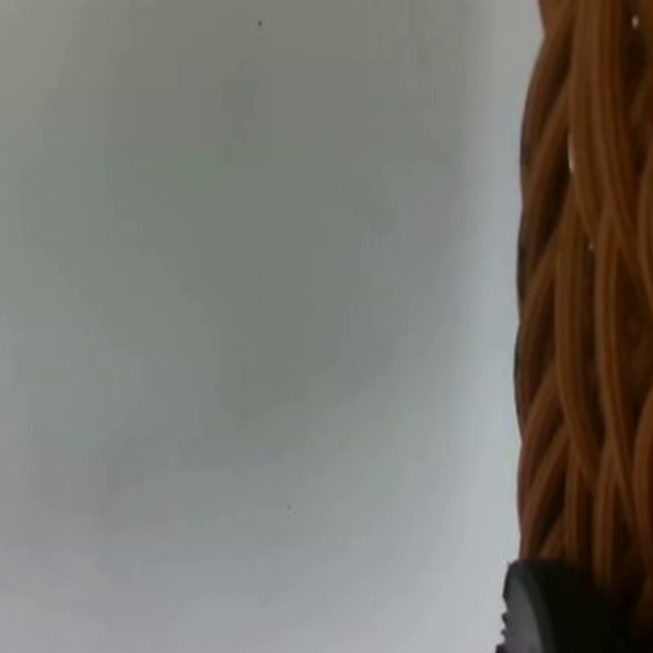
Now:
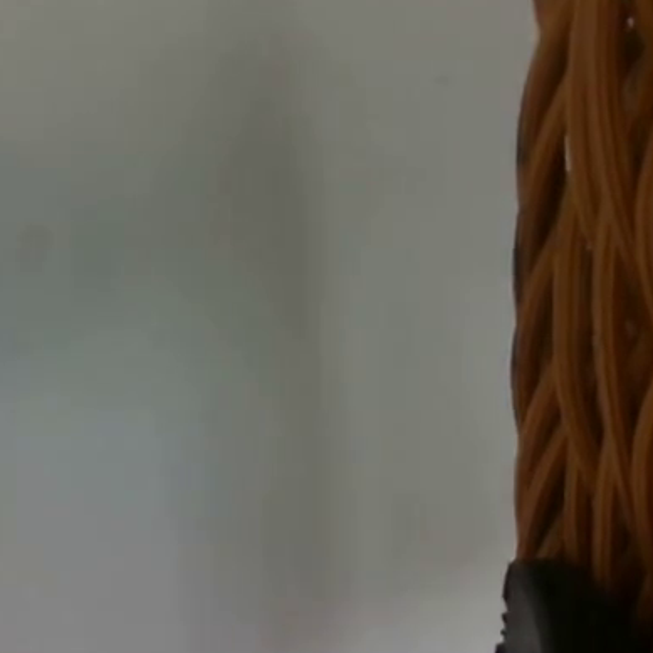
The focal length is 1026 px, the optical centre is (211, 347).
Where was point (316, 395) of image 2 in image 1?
[151, 317]
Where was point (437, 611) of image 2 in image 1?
[278, 514]
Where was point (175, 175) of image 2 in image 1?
[2, 116]
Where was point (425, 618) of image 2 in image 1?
[268, 520]
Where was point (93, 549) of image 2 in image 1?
out of view
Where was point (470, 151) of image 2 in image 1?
[283, 94]
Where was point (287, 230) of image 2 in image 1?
[113, 166]
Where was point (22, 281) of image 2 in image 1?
out of view
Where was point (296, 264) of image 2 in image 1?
[124, 197]
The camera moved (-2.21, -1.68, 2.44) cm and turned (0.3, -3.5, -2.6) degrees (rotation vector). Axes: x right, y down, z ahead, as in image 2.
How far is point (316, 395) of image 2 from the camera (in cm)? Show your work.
In image 1: (151, 317)
Lens distortion: small
Corrected for the turn = (151, 317) rotated by (-0.3, 3.5, 2.6) degrees = (215, 321)
Parallax in x = 215 - 316 = -101 px
Pixels from centre = 215 - 211 = 4 px
Depth = (focal length * move right - pixels from centre * move ahead) / parallax = (1026 * (-2.21) - 4 * 2.44) / (-101) = (-2267.46 - 9.76) / (-101) = -2277.22 / (-101) = 22.5 cm
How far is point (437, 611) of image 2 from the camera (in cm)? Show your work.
In image 1: (278, 514)
Lens distortion: small
Corrected for the turn = (278, 514) rotated by (-0.3, 3.5, 2.6) degrees = (333, 525)
Parallax in x = 333 - 437 = -104 px
Pixels from centre = 333 - 211 = 122 px
Depth = (focal length * move right - pixels from centre * move ahead) / parallax = (1026 * (-2.21) - 122 * 2.44) / (-104) = (-2267.46 - 297.68) / (-104) = -2565.14 / (-104) = 24.7 cm
